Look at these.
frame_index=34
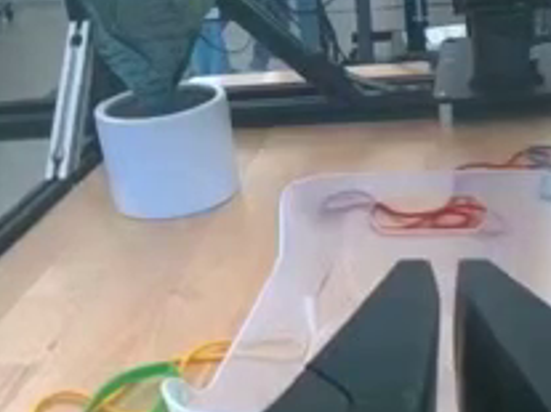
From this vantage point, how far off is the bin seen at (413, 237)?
0.543 meters.
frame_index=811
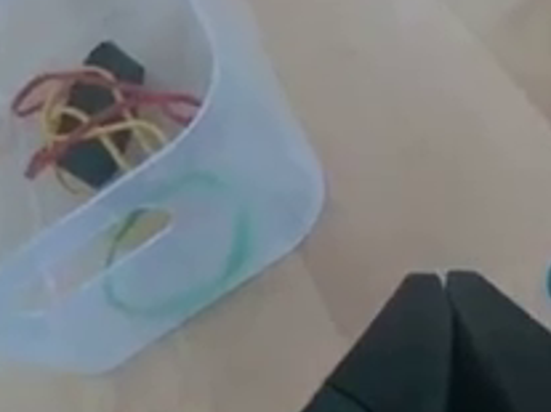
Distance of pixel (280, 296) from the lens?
0.296 meters.
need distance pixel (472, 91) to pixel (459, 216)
0.046 meters.
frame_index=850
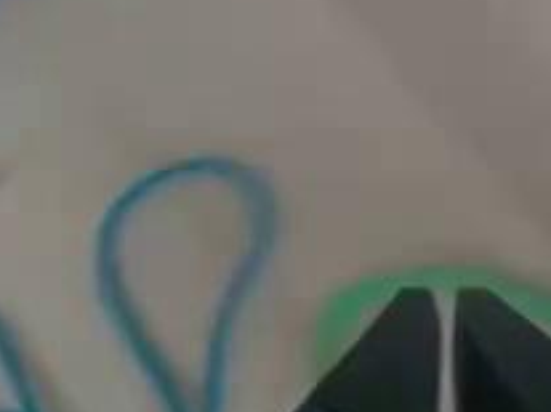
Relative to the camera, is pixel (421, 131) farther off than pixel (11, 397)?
No.
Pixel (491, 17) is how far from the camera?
0.159 meters.
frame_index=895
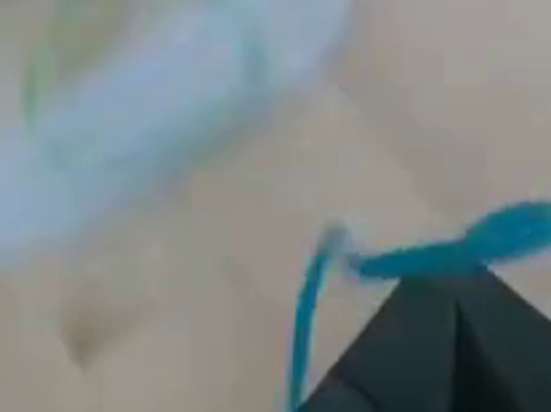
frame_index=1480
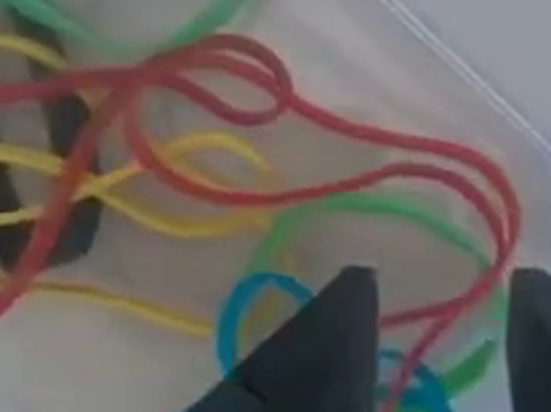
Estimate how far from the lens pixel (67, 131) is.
0.163 meters.
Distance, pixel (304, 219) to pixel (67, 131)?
0.050 meters.
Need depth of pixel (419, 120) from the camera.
0.178 meters.
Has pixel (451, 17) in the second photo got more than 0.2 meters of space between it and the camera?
Yes.
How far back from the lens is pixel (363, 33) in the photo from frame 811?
0.326 meters.
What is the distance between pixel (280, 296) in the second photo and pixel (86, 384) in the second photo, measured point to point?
0.083 meters.
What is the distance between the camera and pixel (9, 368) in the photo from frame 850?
0.193 meters.
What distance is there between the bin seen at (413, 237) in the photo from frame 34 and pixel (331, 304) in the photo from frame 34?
0.091 meters.
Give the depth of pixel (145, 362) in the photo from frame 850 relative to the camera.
0.187 meters.
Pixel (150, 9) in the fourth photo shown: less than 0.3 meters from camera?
Yes.
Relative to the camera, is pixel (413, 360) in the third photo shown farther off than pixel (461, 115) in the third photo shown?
No.
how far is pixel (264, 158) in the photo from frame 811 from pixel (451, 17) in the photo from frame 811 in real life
0.096 meters.
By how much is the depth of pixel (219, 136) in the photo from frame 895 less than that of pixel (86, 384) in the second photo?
0.101 meters.
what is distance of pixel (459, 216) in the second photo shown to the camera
0.272 meters.
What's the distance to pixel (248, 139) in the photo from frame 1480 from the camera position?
0.180 meters.
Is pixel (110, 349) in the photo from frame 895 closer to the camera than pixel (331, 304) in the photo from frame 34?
Yes.
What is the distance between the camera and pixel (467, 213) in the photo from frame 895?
0.210 meters.
